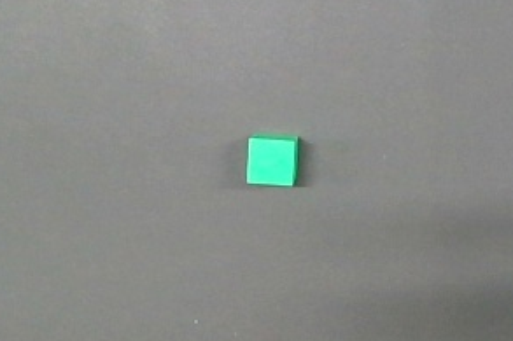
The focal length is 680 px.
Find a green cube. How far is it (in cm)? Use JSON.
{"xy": [275, 153], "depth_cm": 51.8}
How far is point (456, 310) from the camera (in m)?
0.574
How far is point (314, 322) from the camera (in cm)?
57.7
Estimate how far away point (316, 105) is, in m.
0.543
